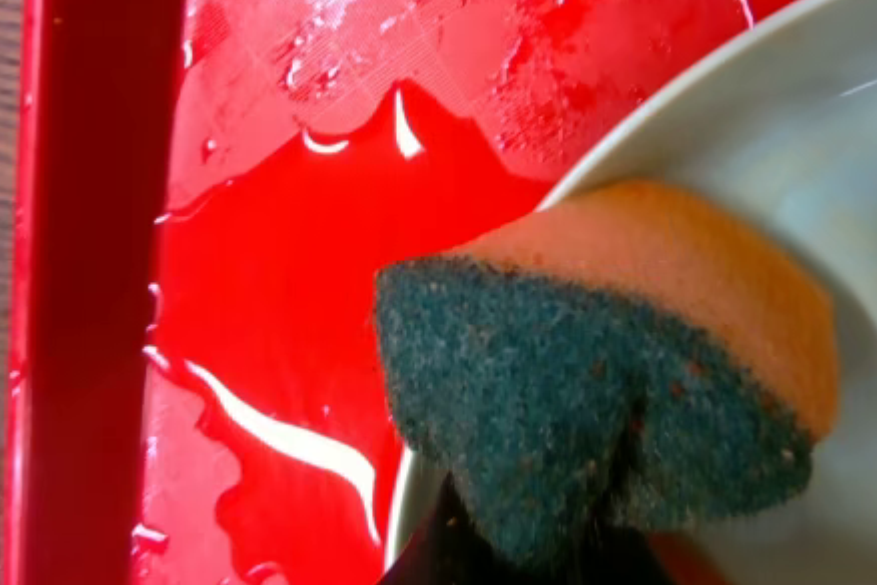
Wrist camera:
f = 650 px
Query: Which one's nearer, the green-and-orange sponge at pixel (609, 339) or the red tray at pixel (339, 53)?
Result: The green-and-orange sponge
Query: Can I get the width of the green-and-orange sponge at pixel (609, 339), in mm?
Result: Around 39 mm
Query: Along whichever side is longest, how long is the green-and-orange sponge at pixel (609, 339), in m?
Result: Around 0.055 m
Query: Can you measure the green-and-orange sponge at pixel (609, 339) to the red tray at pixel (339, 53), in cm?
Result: Around 6.4 cm
